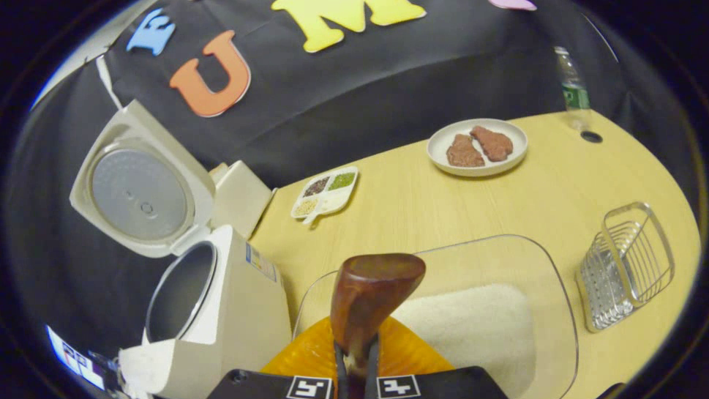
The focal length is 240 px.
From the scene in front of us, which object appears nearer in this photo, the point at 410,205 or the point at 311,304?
the point at 311,304

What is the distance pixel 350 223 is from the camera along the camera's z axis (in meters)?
0.418

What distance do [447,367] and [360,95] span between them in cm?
64.7

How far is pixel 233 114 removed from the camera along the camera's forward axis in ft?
2.075

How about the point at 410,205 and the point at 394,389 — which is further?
the point at 410,205

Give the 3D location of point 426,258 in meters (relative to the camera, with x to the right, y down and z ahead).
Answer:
(0.091, 0.083, 0.279)

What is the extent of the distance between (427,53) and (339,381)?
2.256ft

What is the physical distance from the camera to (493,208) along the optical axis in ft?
0.959

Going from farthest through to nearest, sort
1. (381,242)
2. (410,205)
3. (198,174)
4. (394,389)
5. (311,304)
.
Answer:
(410,205) → (381,242) → (311,304) → (198,174) → (394,389)

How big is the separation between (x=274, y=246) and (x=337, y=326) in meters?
0.419

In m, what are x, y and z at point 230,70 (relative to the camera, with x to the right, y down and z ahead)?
(-0.371, -0.461, 0.545)

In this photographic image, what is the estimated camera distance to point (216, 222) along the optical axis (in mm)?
468

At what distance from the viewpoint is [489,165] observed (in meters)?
0.363

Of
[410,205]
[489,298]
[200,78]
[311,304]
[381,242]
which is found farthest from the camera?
[200,78]

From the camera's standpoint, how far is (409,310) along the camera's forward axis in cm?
22.4

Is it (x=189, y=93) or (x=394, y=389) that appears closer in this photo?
(x=394, y=389)

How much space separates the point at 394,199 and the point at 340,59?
1.489 feet

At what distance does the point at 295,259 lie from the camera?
40.3 cm

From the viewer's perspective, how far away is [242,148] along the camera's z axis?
2.286 ft

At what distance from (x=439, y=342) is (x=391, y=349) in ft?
0.432

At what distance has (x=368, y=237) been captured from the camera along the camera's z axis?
0.365 m

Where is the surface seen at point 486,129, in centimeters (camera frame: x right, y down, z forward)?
(28.5, -17.8, 43.4)

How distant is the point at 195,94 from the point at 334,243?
727 mm
